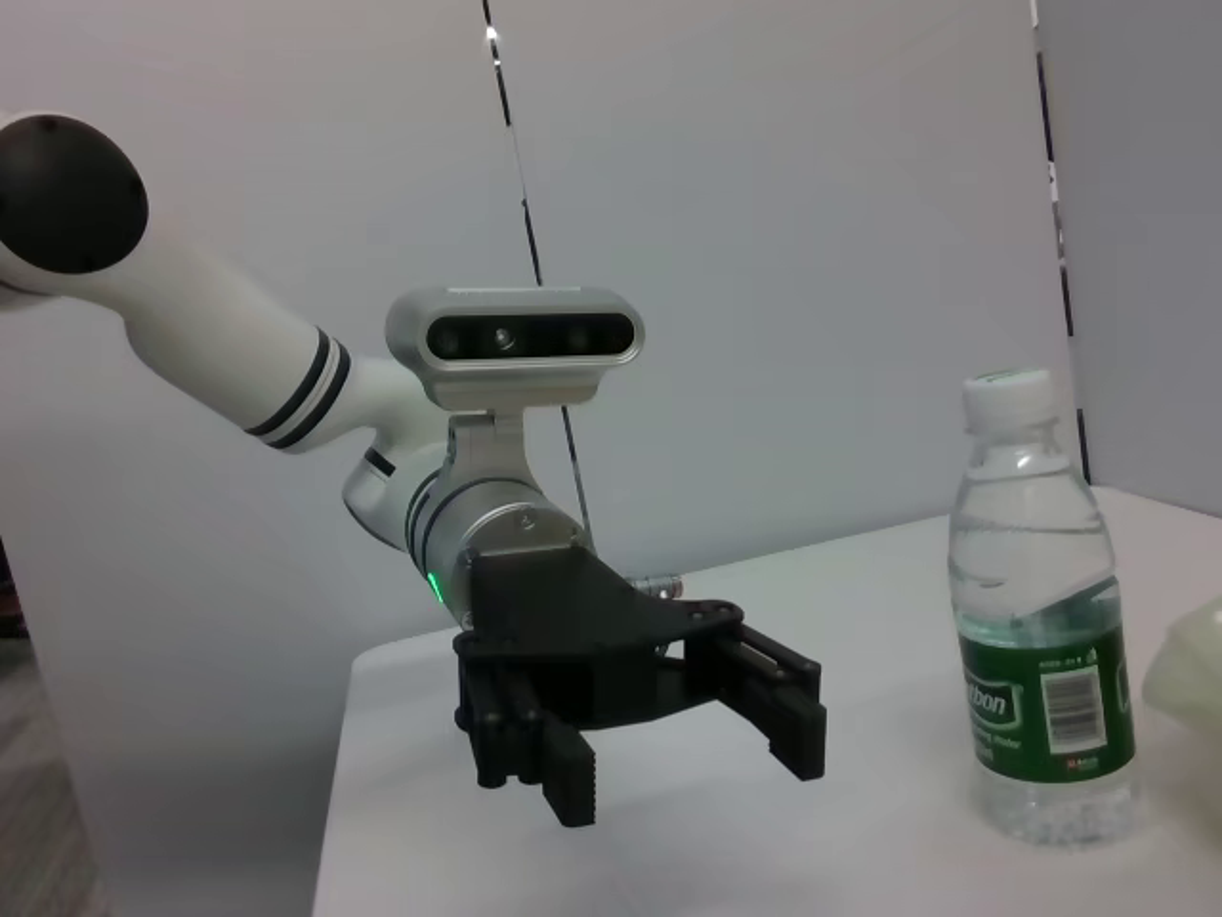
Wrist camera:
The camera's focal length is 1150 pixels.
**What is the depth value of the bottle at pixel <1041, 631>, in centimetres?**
41.9 centimetres

